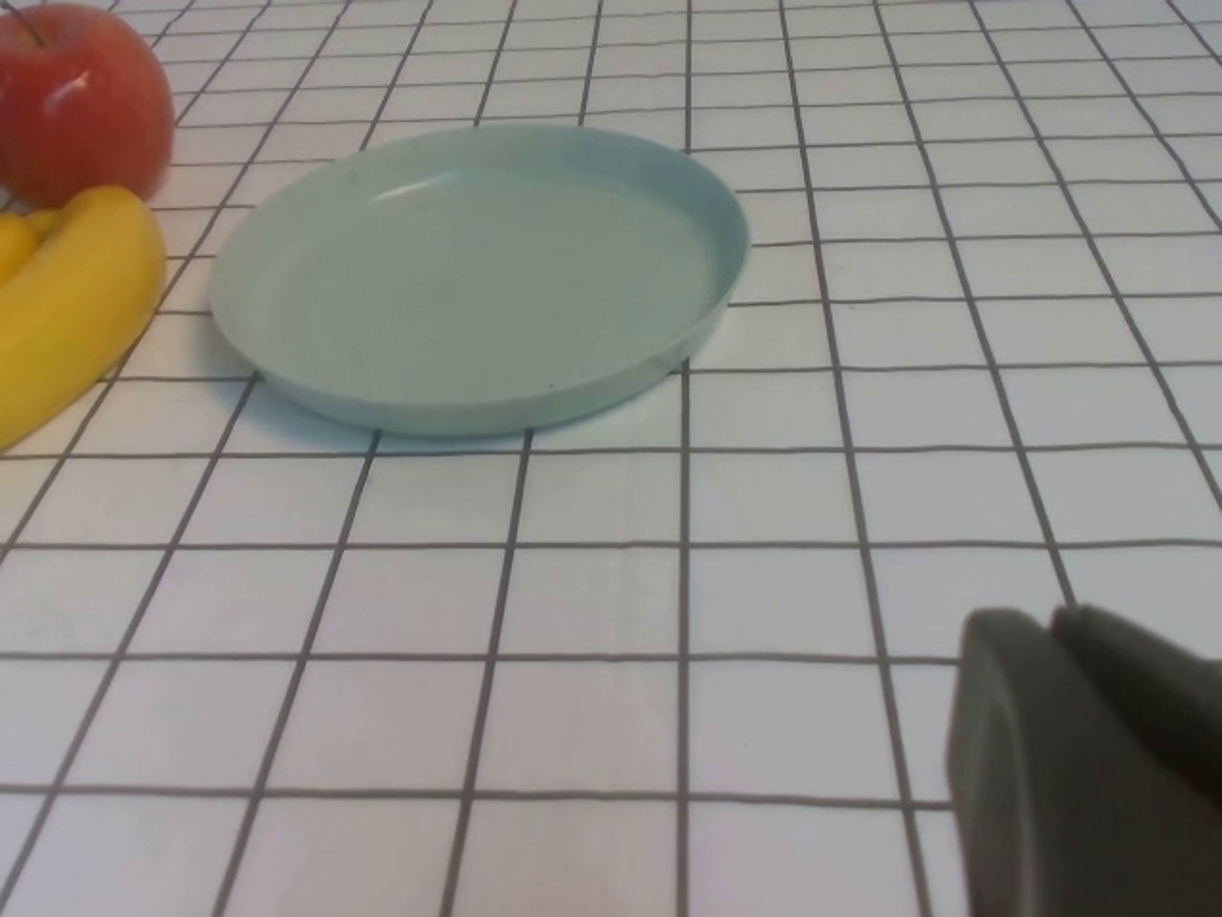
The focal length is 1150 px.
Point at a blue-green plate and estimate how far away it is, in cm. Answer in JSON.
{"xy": [478, 266], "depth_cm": 42.5}
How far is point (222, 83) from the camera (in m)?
0.573
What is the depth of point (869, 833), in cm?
24.7
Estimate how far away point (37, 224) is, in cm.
42.4
